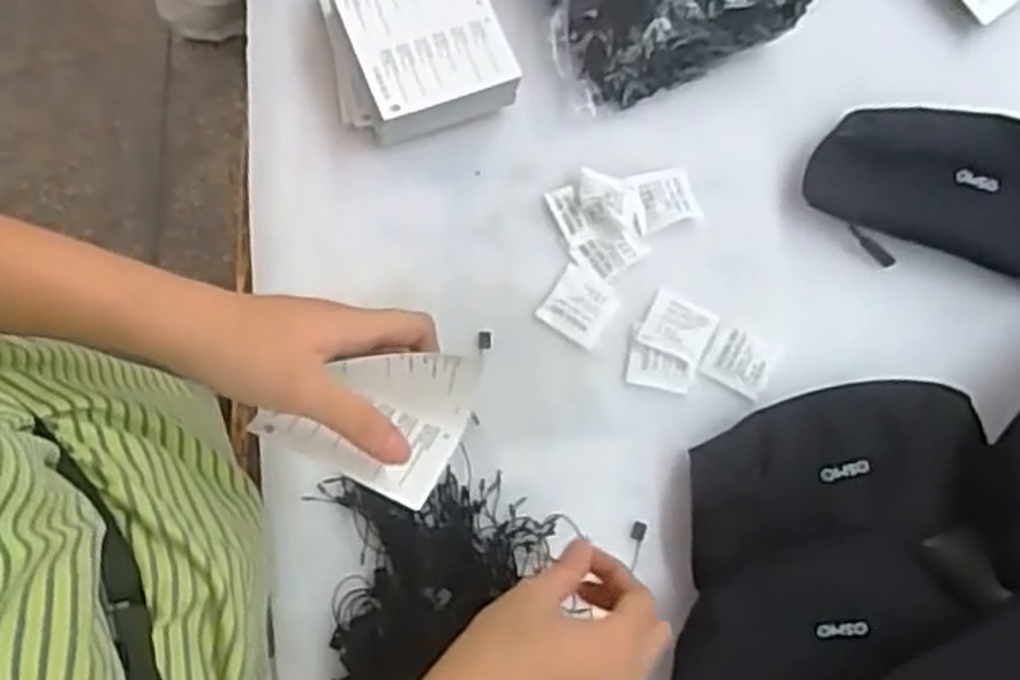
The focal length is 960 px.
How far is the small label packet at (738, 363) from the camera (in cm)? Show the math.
Opposite edges: (707, 346), (769, 380)
True size ≈ 4.3 cm
Size in pixels = √((769 - 707)² + (380 - 346)²) = 71 px
Distance = focal length × true size / size in pixels = 960 × 4.3 / 71 = 58.1 cm
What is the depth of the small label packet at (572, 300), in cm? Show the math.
Opposite edges: (602, 277), (561, 335)
True size ≈ 4.3 cm
Size in pixels = √((602 - 561)² + (335 - 277)²) = 71 px
Distance = focal length × true size / size in pixels = 960 × 4.3 / 71 = 58.1 cm
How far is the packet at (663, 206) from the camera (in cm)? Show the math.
Opposite edges: (650, 171), (670, 227)
True size ≈ 3.8 cm
Size in pixels = √((670 - 650)² + (227 - 171)²) = 59 px
Distance = focal length × true size / size in pixels = 960 × 3.8 / 59 = 61.8 cm
